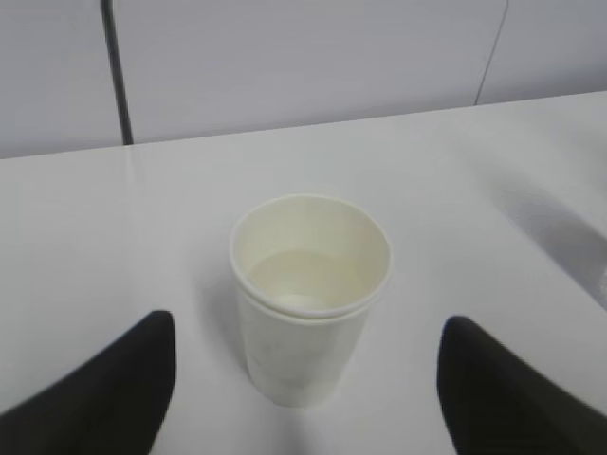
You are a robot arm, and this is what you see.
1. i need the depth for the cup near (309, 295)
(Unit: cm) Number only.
27.4
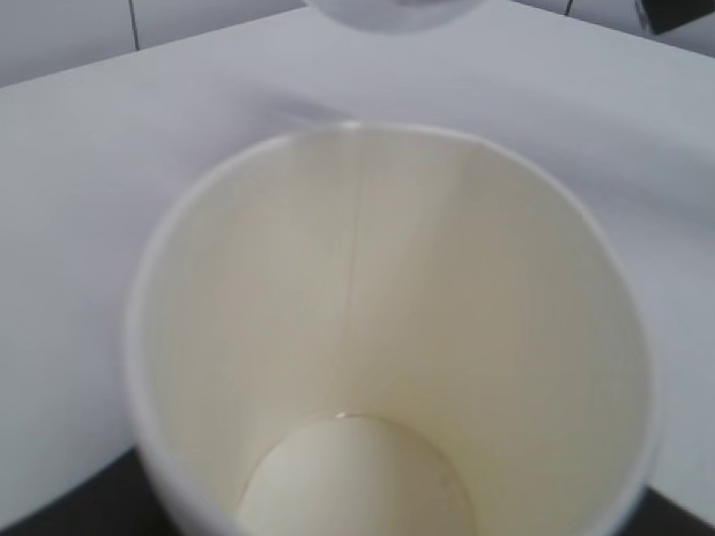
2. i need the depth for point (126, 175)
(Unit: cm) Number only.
27.6
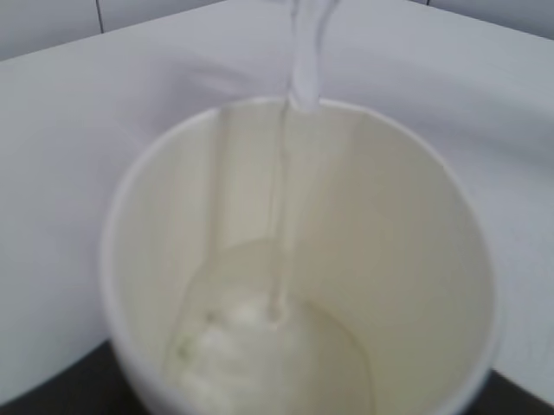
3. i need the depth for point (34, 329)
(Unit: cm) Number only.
16.2
